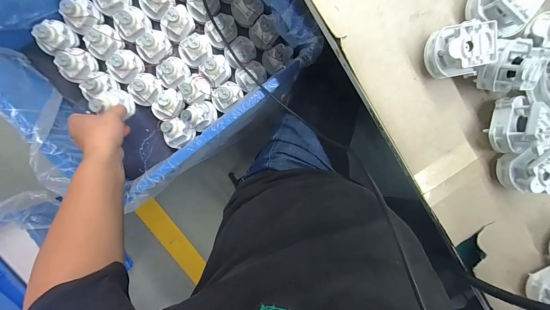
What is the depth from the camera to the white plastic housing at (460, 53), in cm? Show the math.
Edges: (423, 50), (497, 50)
Physical size across the line of sight ≈ 8.6 cm
Size in the image = 497 - 423 = 74 px
Focal length ≈ 250 px
Depth = focal length × physical size / size in the image = 250 × 8.6 / 74 = 29.1 cm
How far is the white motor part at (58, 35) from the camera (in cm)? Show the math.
Edges: (38, 45), (70, 28)
Physical size across the line of sight ≈ 7.4 cm
Size in the image = √((70 - 38)² + (45 - 28)²) = 36 px
Depth = focal length × physical size / size in the image = 250 × 7.4 / 36 = 51.4 cm
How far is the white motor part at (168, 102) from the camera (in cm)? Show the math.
Edges: (178, 92), (159, 119)
Physical size across the line of sight ≈ 7.2 cm
Size in the image = √((178 - 159)² + (119 - 92)²) = 33 px
Depth = focal length × physical size / size in the image = 250 × 7.2 / 33 = 54.5 cm
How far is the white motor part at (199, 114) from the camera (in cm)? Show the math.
Edges: (187, 125), (212, 104)
Physical size across the line of sight ≈ 7.3 cm
Size in the image = √((212 - 187)² + (125 - 104)²) = 33 px
Depth = focal length × physical size / size in the image = 250 × 7.3 / 33 = 55.3 cm
